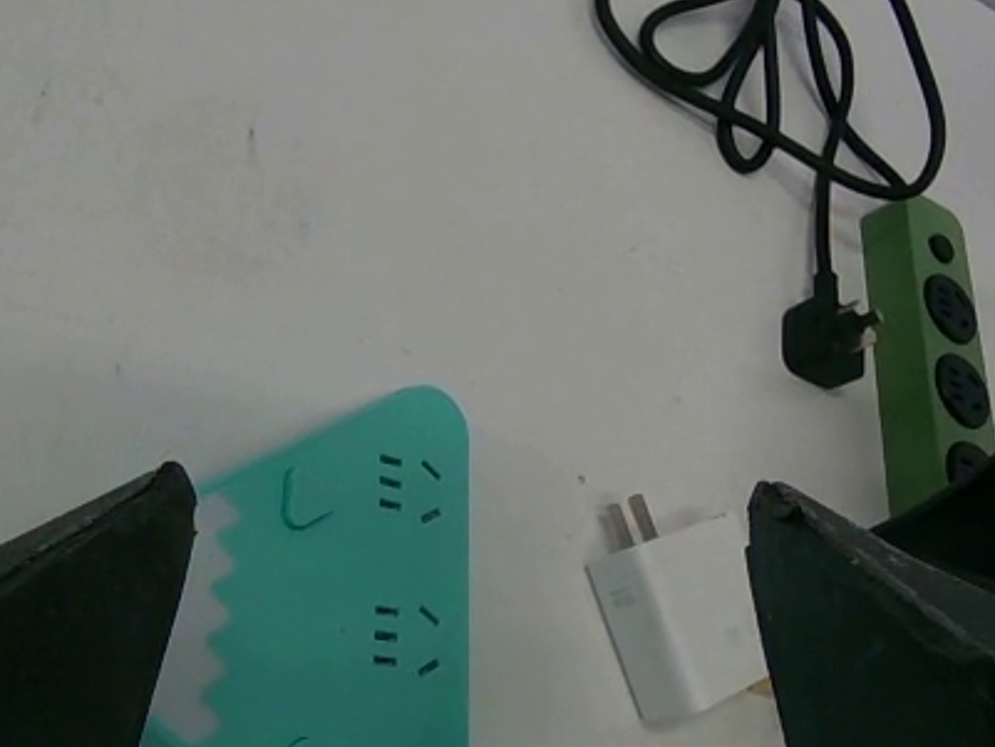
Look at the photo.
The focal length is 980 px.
**Question:** If this were one lens of a stereo pair, which would show the smaller disparity between left and right images: the teal triangular socket or the green power strip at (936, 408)?
**Answer:** the green power strip

**Question:** If an editor dragged the two together until they overlapped, respecting occlusion by depth, which of the plug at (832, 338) or the teal triangular socket would stay fully visible?
**Answer:** the teal triangular socket

**Question:** Which way, rightward or leftward in the camera's view, must the green power strip be slid to knock into the teal triangular socket?
**Answer:** leftward

**Question:** Which side of the teal triangular socket, left or right in the image, would need padding to protect it from a sideways knock against the green power strip?
**Answer:** right

**Question:** To widen the gap between the plug and the white charger by moving only the white charger, should it be shoved right or left in the image?
**Answer:** left

**Question:** In a top-bottom mirrored copy of this photo, which side shows the white charger, right or left?
**Answer:** right

